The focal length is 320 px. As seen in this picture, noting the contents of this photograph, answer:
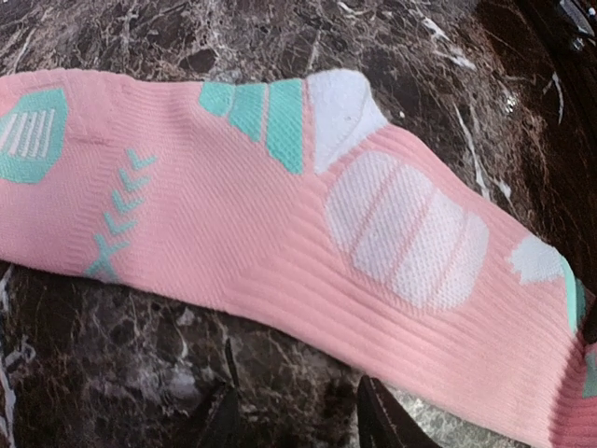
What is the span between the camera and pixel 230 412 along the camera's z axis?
8.5cm

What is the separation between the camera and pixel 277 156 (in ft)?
0.345

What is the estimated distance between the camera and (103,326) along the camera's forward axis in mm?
98

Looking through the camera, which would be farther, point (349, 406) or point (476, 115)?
point (476, 115)

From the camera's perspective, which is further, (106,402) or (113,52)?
(113,52)

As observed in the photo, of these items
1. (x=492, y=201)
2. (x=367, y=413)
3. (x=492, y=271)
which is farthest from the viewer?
(x=492, y=201)

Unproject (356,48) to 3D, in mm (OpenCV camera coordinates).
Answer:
(33, -88, 140)

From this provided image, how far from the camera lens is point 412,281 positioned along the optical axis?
0.096 meters

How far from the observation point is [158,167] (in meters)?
0.105

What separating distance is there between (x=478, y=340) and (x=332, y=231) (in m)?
0.067

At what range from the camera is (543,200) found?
5.05 inches

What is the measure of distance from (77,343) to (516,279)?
6.62 inches

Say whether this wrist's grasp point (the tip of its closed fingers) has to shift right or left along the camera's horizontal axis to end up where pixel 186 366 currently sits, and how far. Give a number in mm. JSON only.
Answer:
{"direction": "left", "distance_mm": 38}

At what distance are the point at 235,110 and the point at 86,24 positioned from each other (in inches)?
5.03

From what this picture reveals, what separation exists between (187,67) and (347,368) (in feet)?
0.462

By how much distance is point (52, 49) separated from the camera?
0.129 m

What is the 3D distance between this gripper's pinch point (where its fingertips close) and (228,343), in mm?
29

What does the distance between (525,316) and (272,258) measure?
0.102 m

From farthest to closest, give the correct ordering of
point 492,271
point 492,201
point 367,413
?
point 492,201
point 492,271
point 367,413

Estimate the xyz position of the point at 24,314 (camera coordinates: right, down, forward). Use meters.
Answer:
(-0.107, 0.036, 0.095)

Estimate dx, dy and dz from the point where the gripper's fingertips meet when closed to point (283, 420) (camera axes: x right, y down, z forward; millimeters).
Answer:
(-5, 13, 3)

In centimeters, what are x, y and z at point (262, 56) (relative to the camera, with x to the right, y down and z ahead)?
(-1.3, -7.8, 13.4)

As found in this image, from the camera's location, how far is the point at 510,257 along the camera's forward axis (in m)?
0.104

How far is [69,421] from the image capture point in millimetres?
86

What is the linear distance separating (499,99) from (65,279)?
0.225 meters

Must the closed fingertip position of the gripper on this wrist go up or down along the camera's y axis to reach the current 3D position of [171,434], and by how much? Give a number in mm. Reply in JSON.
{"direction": "down", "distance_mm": 19}
